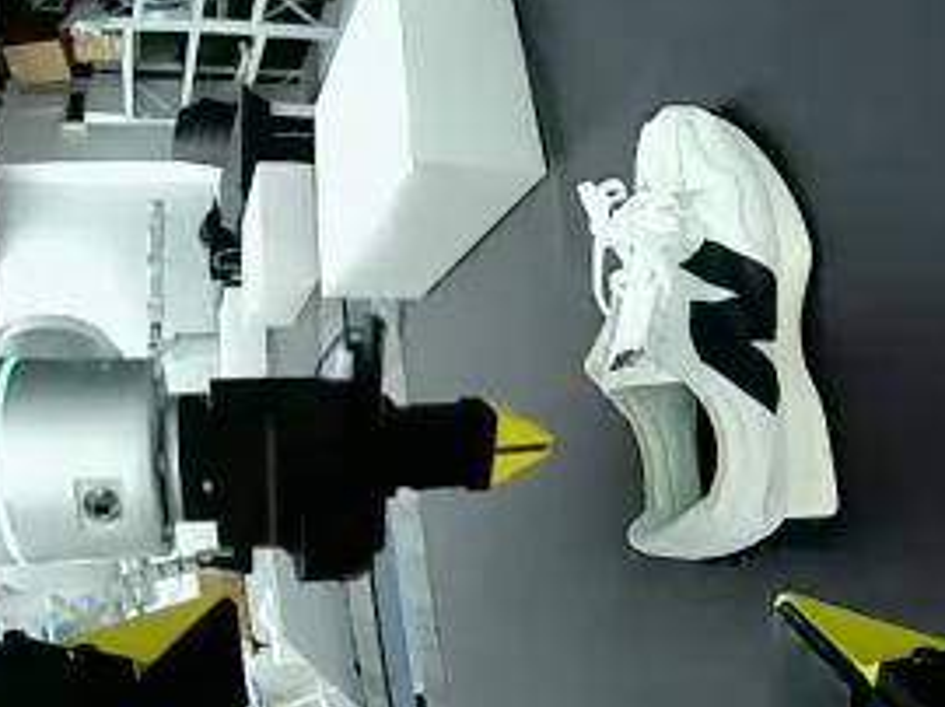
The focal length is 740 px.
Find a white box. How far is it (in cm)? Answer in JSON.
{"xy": [428, 134], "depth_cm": 65.4}
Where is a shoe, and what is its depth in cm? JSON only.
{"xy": [701, 344], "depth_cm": 39.3}
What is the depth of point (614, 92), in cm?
59.9
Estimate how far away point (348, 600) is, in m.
1.540
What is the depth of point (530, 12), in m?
0.724
